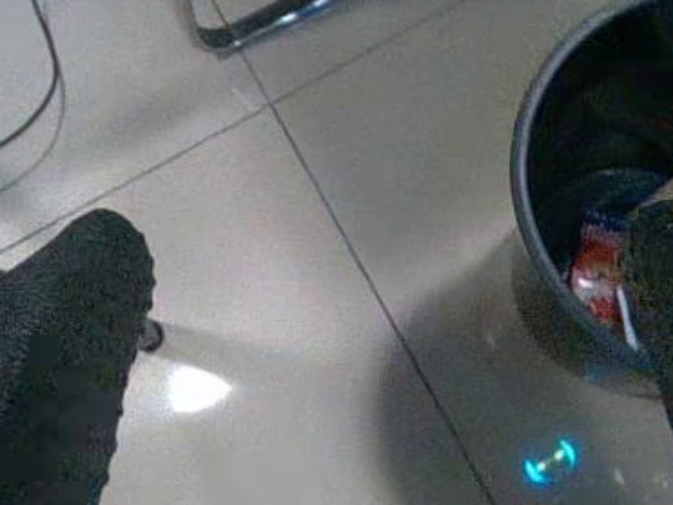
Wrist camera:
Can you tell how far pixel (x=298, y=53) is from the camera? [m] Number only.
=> 0.788
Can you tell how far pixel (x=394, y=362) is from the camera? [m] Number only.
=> 0.699
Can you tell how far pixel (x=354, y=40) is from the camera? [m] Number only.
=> 0.784
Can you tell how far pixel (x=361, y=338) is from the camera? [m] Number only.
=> 0.708
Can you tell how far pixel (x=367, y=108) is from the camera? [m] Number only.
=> 0.764
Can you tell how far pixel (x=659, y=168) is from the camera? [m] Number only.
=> 0.683
